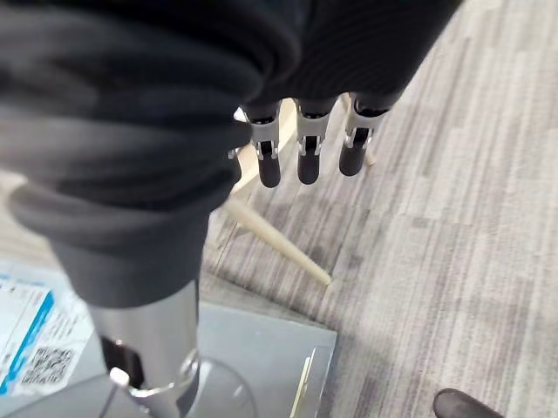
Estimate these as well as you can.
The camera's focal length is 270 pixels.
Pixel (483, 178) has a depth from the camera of 0.57 metres.
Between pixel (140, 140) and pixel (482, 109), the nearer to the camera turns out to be pixel (140, 140).
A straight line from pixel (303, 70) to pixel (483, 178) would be 0.66 metres long.
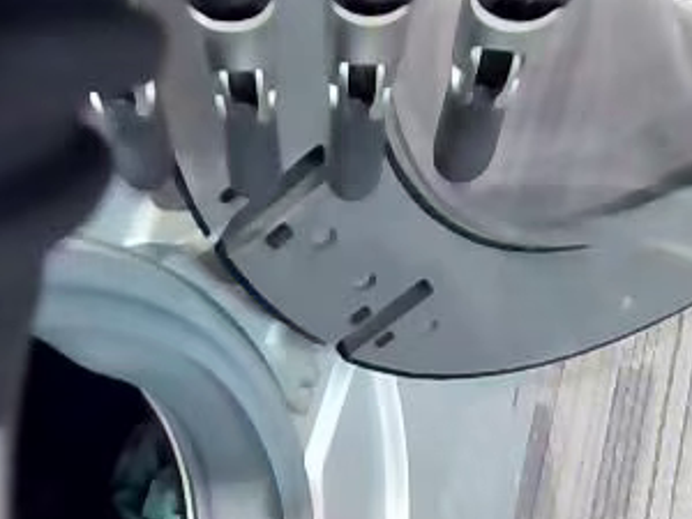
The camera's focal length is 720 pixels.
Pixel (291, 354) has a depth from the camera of 0.38 metres.
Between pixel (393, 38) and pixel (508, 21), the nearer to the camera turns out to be pixel (508, 21).
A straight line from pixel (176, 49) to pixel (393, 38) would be 0.06 metres long.
